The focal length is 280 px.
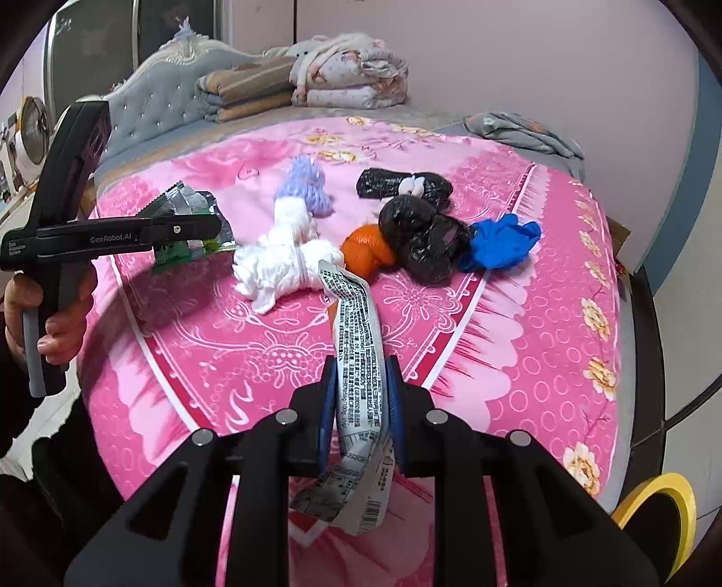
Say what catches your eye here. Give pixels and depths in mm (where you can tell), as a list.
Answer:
- long printed white wrapper (359,361): 115 mm
- black bag (422,235): 199 mm
- blue glove (503,242): 227 mm
- headboard (167,90)
- yellow-rimmed bin (659,510)

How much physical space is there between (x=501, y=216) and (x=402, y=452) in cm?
33.9

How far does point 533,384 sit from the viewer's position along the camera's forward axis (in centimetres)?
15.8

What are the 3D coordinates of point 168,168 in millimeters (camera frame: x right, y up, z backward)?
(-406, 261, -428)

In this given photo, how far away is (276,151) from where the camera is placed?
0.491 m

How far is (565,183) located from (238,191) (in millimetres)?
701

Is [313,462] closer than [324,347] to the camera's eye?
Yes

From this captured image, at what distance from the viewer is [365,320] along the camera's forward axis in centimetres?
13.1

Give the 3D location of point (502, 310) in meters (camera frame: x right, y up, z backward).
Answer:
(0.114, -0.014, -0.206)

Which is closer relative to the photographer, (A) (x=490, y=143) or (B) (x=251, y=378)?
(B) (x=251, y=378)

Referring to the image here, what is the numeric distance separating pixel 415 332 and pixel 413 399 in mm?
97

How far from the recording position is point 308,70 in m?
1.200

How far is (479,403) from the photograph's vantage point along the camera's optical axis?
0.488ft

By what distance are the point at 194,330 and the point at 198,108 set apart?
204.3cm

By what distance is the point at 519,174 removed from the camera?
0.461 metres

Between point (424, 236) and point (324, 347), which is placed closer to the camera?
point (324, 347)

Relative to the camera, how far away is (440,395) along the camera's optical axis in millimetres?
152

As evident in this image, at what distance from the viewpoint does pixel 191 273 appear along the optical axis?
211 millimetres
